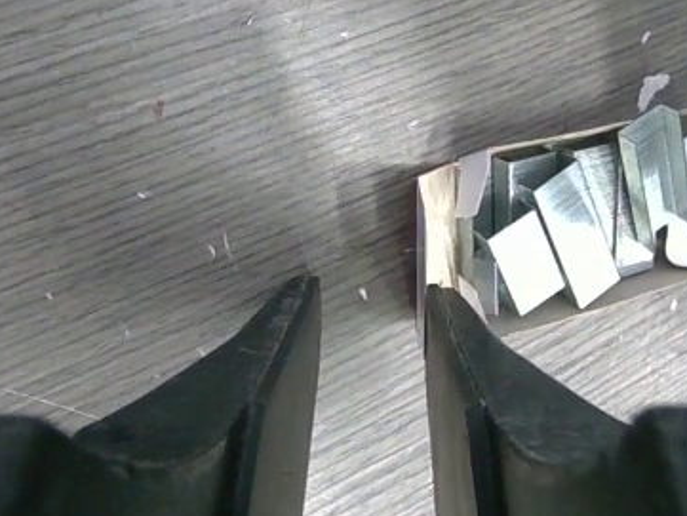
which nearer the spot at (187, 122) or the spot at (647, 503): The spot at (647, 503)
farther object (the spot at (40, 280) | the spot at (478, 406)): The spot at (40, 280)
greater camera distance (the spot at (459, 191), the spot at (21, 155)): The spot at (459, 191)
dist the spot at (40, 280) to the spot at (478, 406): 83 mm
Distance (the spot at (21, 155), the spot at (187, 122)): 27 mm
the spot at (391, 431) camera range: 175 mm
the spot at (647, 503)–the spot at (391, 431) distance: 141 mm
